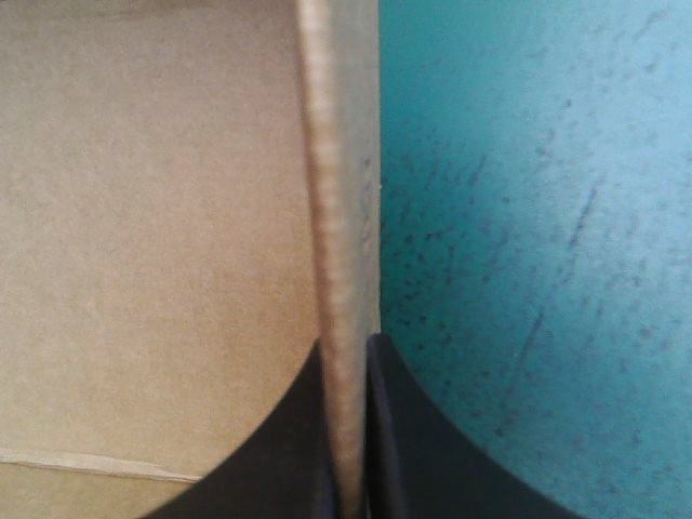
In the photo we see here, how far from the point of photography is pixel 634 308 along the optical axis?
0.21m

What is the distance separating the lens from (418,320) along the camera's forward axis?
241 millimetres

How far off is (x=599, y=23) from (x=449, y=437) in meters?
0.21

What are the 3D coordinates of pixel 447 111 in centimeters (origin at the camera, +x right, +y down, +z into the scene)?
(4.7, -5.6, 24.7)

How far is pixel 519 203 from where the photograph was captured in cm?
22.9

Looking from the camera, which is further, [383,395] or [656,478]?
[656,478]

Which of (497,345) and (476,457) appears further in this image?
(497,345)

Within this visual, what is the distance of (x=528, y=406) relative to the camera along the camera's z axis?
21.8 centimetres

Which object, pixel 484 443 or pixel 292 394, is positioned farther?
pixel 484 443

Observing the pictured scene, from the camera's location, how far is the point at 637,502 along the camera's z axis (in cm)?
19.9

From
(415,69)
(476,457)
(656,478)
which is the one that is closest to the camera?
(476,457)

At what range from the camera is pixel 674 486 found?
0.20 m

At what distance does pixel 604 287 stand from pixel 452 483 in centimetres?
17.2

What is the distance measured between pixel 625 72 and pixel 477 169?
0.07 meters

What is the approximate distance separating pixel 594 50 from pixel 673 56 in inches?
1.14

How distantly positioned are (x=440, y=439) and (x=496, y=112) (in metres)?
0.19

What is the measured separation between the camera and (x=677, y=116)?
0.21 metres

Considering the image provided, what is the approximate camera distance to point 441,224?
0.24 metres

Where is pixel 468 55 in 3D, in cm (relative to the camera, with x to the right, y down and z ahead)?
(5.7, -8.2, 24.6)

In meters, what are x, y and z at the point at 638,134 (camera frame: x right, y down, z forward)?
(0.117, -0.040, 0.214)

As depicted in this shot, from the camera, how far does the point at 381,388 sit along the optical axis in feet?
0.31

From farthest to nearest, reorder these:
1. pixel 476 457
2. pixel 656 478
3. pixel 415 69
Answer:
pixel 415 69 → pixel 656 478 → pixel 476 457

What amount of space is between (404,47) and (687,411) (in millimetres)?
193
